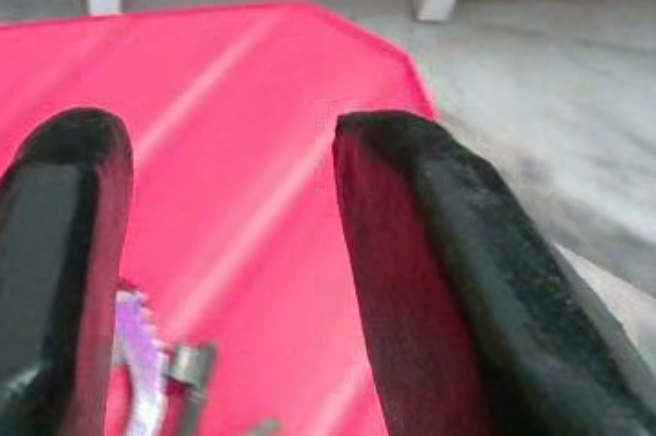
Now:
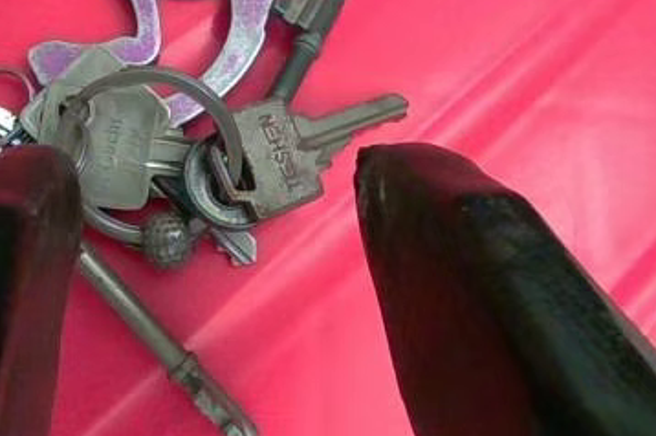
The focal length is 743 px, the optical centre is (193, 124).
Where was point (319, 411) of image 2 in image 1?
out of view
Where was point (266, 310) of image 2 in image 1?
out of view
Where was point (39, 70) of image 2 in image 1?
out of view
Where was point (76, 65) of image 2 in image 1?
out of view
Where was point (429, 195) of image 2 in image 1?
on the gripper
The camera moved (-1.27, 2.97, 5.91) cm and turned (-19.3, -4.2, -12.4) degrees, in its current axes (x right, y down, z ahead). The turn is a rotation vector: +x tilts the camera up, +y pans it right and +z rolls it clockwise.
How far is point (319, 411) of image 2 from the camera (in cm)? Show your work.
Same point in image 1: out of view, so can't triangulate
Depth ≈ 13.6 cm
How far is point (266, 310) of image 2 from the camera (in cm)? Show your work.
Same point in image 1: out of view, so can't triangulate
Depth ≈ 14.1 cm
